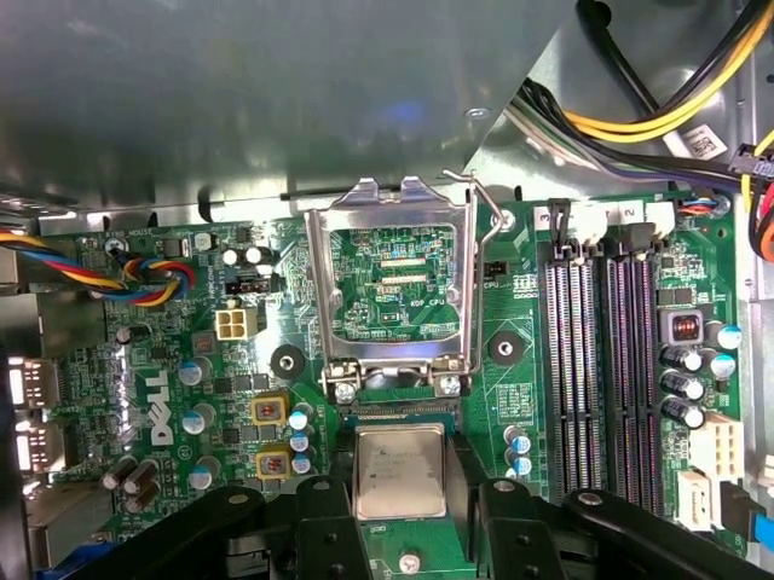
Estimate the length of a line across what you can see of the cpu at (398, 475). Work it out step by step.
Actual size ≈ 3.2 cm
Endpoints: (397, 424), (400, 518)
Size in the image = √((400 - 397)² + (518 - 424)²) = 94 px
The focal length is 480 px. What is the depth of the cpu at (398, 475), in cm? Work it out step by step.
Distance = focal length · actual size / size in the image = 480 · 3.2 / 94 = 16.3 cm
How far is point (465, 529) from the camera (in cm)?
12.3
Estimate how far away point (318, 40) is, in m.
0.061
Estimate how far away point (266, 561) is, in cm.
9.8
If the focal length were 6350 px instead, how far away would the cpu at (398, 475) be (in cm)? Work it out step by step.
Distance = focal length · actual size / size in the image = 6350 · 3.2 / 94 = 216.2 cm
